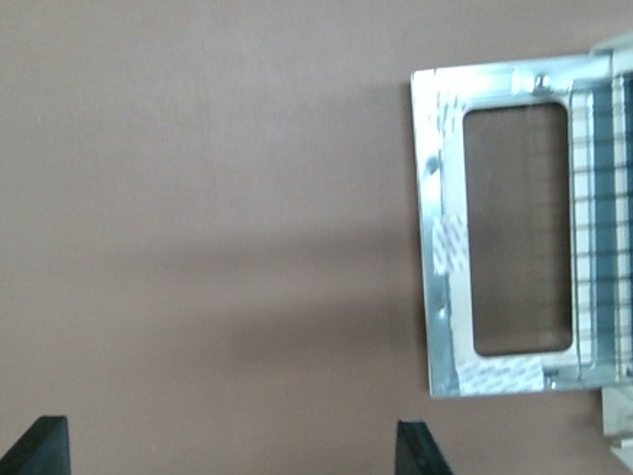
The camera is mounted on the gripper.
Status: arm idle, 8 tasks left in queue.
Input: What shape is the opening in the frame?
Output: A rectangle with rounded corners
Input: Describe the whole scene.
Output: A plain brownish surface fills most of the view, with soft shadows across it. On the right is a silvery metal frame with an opening in it, next to a grid of thin wires. Two dark gripper fingertips show along the bottom edge.
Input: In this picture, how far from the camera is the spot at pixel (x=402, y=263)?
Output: The spot at pixel (x=402, y=263) lies at roughly 0.538 m from the camera.
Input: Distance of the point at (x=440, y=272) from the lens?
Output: The point at (x=440, y=272) appears at a camera distance of 0.503 m.
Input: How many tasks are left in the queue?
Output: 8 tasks
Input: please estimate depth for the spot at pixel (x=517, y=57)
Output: The image puts the spot at pixel (x=517, y=57) at a depth of 0.515 m.
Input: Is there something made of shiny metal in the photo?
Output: Yes, there is a shiny metal frame on the right side.
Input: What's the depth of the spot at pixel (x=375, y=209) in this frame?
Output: From the lens, the spot at pixel (x=375, y=209) is about 0.529 m away.
